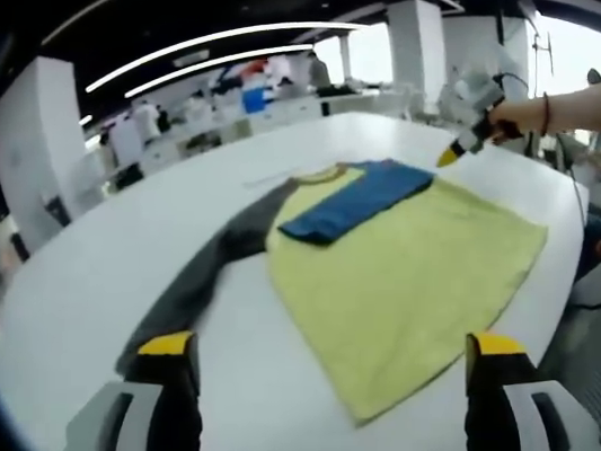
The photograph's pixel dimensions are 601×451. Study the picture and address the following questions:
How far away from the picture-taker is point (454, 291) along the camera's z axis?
0.202m

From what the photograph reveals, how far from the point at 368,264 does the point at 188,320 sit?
21.9 centimetres

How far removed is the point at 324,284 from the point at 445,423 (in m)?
0.186

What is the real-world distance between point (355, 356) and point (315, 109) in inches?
105.47

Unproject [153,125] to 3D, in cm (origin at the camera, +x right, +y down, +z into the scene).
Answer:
(-269.0, -179.4, 345.8)

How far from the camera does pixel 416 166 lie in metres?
0.475

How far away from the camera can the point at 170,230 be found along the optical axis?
437mm

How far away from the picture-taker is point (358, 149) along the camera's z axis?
0.622 metres

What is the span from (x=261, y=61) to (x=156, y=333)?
270.84 inches

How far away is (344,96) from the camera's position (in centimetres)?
249.8

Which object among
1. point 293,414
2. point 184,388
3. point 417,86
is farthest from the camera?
point 417,86

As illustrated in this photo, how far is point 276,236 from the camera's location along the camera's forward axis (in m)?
0.343

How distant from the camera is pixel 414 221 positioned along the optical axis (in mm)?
313

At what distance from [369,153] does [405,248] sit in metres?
0.380

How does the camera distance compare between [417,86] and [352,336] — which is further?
[417,86]

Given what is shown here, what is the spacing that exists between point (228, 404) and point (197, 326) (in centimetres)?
10.1

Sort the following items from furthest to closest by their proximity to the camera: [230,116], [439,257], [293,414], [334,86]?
[334,86], [230,116], [439,257], [293,414]

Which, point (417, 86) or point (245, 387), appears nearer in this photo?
point (245, 387)

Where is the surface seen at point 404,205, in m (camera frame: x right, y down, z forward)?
(0.162, -0.032, 0.351)

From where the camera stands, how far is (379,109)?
2319 mm

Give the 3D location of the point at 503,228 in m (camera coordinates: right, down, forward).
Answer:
(0.294, 0.000, 0.258)

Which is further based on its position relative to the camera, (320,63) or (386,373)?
(320,63)

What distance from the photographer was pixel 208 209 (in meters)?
0.476
